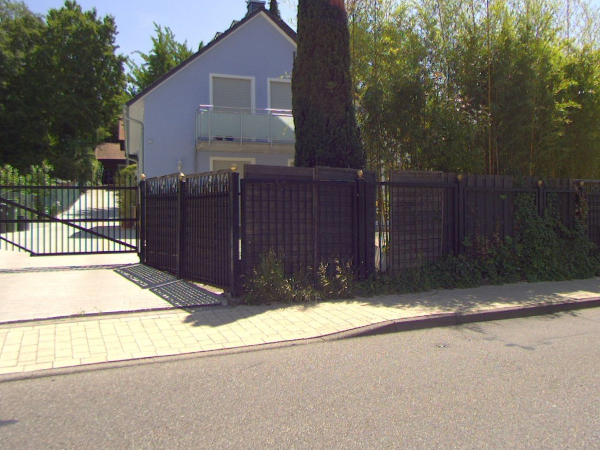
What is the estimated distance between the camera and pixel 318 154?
8.58 meters

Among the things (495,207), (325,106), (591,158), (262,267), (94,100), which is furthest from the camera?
(94,100)

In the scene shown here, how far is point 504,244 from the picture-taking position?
9.67 metres

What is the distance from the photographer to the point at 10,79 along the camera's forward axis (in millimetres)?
46080

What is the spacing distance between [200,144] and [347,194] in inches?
385

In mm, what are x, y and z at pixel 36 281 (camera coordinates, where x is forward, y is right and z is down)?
(8045, -4307, 875)

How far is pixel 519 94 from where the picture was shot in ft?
32.4

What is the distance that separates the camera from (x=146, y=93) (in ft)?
53.4

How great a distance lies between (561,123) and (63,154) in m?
45.9

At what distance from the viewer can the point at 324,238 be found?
7987mm

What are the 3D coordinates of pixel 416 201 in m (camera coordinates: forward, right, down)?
(8.77, 2.06, -0.40)

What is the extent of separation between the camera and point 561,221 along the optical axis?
10.6 meters

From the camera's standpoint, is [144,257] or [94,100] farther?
[94,100]

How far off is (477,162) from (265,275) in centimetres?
562

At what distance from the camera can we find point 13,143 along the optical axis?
4562cm

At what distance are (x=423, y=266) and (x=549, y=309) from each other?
2125 mm

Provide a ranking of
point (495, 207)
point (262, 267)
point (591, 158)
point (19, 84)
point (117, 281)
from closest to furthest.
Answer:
point (262, 267)
point (117, 281)
point (495, 207)
point (591, 158)
point (19, 84)

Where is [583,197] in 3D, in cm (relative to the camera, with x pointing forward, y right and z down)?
(1092, 625, -57)

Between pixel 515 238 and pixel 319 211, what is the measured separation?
4457 millimetres

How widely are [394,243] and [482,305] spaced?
1945mm

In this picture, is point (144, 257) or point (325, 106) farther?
point (144, 257)

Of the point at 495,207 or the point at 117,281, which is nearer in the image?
the point at 117,281

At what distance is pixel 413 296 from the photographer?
7495 millimetres
